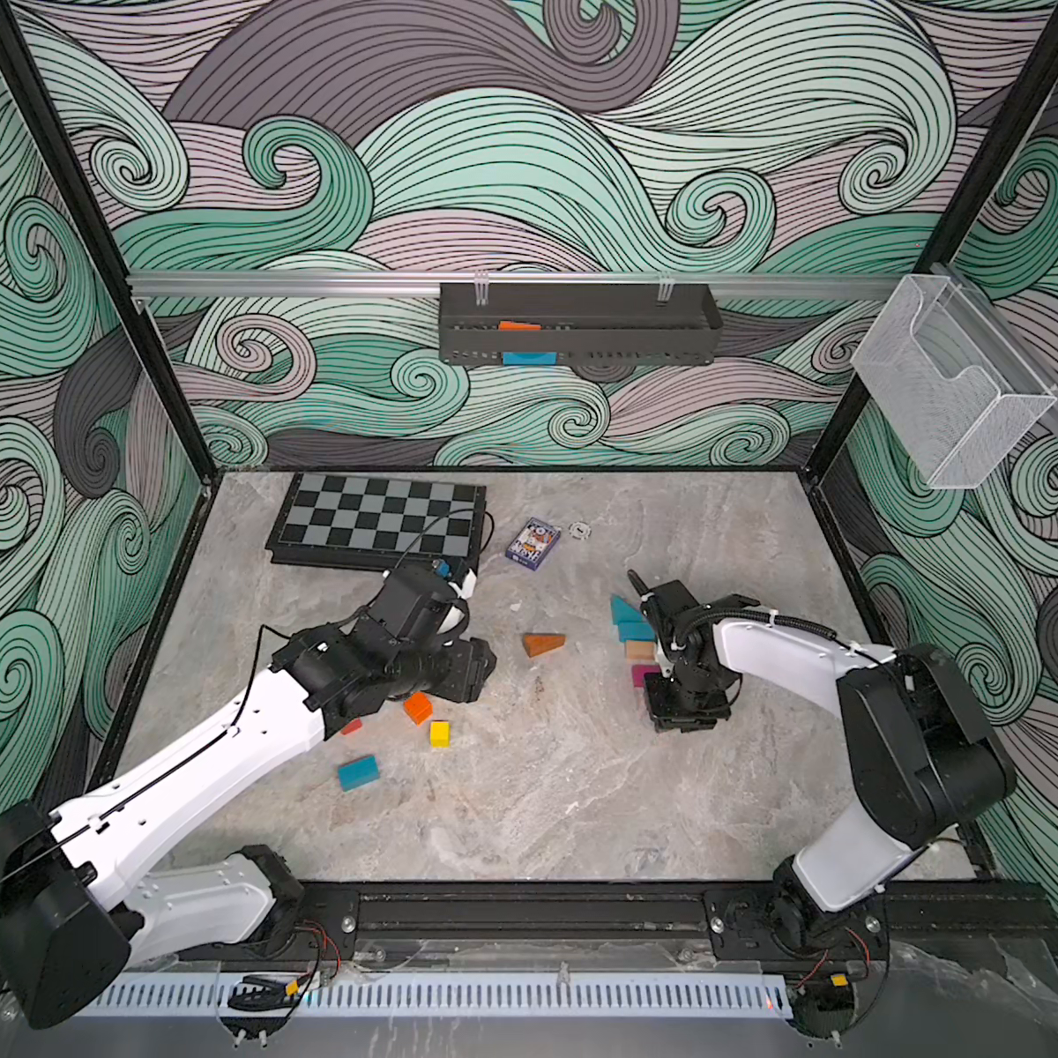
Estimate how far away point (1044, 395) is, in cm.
73.4
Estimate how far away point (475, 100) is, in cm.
80.6
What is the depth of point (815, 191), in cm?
88.8
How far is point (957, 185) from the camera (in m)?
0.87
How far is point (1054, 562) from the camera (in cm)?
76.6
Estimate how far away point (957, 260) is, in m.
0.91
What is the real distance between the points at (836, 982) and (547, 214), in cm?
101.7
